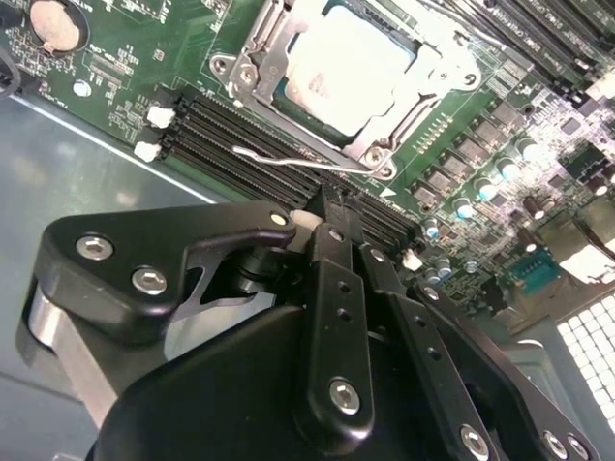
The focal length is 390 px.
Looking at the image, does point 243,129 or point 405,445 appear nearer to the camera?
point 405,445

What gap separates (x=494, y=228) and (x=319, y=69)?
129mm

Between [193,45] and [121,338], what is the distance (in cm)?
14.1

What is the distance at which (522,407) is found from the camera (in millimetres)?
85

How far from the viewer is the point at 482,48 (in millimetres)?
157

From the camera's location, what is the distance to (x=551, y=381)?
18.5cm

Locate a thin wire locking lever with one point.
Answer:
(299, 163)

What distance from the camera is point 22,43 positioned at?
0.557ft

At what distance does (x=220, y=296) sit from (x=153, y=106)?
0.105m

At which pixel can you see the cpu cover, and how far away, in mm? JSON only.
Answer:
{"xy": [424, 90], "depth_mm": 167}

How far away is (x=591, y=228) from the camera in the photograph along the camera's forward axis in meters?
0.188

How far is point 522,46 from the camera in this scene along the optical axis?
6.09 inches

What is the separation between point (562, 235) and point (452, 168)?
70 millimetres

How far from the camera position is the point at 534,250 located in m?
0.218

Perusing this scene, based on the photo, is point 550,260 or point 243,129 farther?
point 550,260

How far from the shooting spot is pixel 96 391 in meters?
0.064

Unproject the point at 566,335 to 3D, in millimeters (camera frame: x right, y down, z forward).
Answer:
(133, 54, 196)

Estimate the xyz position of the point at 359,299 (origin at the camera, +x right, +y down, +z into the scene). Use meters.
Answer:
(0.012, 0.016, 0.091)

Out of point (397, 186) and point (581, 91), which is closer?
point (581, 91)
